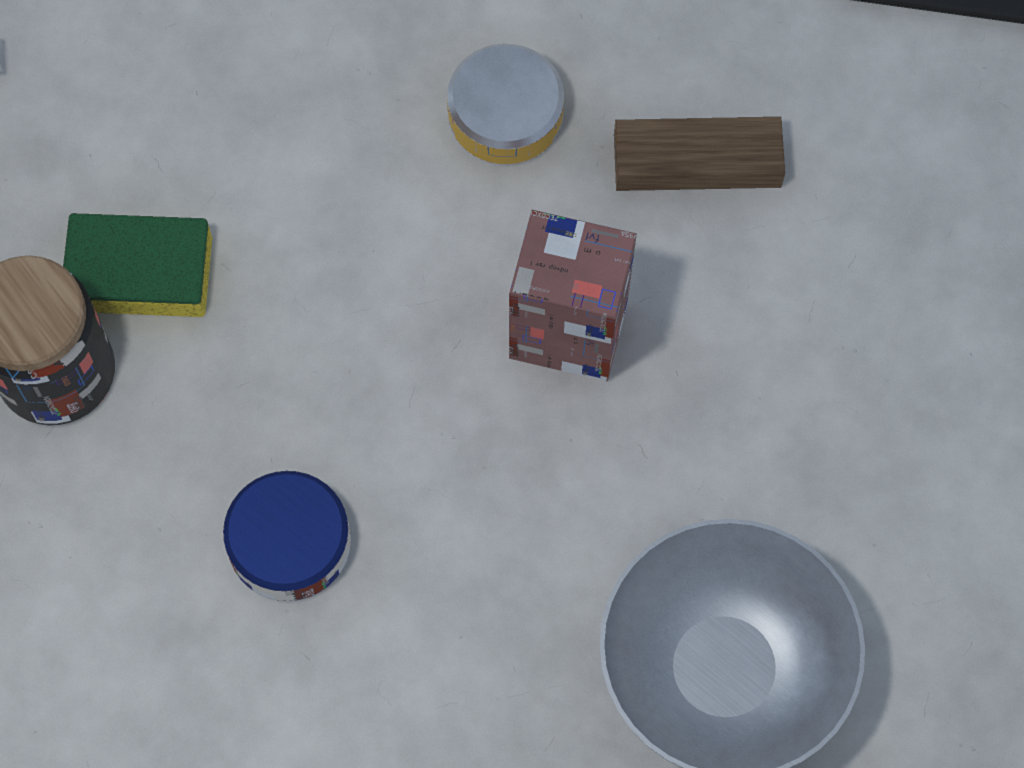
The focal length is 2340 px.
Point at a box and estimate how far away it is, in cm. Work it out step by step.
Position in the image: (570, 294)
Edges: (512, 282), (625, 308)
Span in the image = sqrt((625 - 512)**2 + (308 - 282)**2) = 116 px
Real span ~ 7.8 cm
Depth = focal length * real span / span in the image = 2340 * 7.8 / 116 = 157.3 cm
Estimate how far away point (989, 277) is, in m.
1.69
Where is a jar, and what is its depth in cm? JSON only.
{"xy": [50, 343], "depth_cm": 153.6}
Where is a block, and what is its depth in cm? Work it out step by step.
Position in the image: (699, 153)
Edges: (615, 155), (783, 152)
Span in the image = sqrt((783 - 615)**2 + (155 - 152)**2) = 168 px
Real span ~ 12.1 cm
Depth = focal length * real span / span in the image = 2340 * 12.1 / 168 = 168.5 cm
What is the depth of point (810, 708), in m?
1.56
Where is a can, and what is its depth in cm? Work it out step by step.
Position in the image: (287, 535)
Edges: (271, 473), (302, 598)
Span in the image = sqrt((302 - 271)**2 + (598 - 473)**2) = 129 px
Real span ~ 8.8 cm
Depth = focal length * real span / span in the image = 2340 * 8.8 / 129 = 159.6 cm
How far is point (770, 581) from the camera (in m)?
1.59
